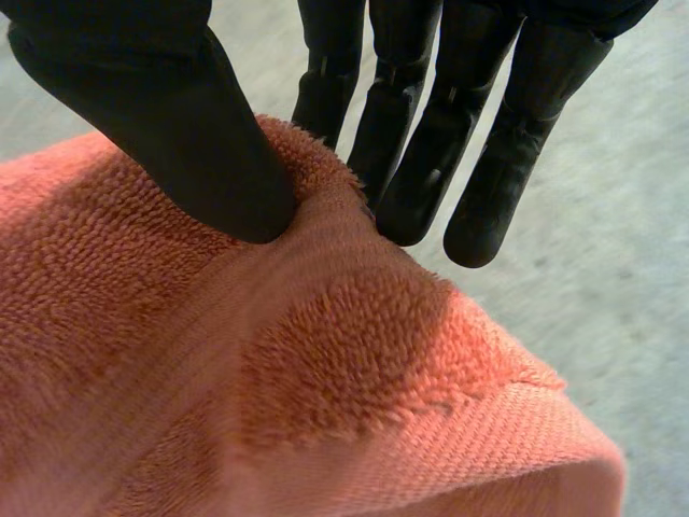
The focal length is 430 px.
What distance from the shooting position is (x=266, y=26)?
0.624 metres

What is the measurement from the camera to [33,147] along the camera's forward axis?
0.633 meters

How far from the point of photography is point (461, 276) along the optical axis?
53.9 centimetres

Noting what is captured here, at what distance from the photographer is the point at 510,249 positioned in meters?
0.537

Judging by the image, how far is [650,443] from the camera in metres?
0.486

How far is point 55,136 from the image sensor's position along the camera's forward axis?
634mm

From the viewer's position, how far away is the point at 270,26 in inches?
24.53

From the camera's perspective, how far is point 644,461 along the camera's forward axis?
1.588ft

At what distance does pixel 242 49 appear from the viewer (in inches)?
24.50
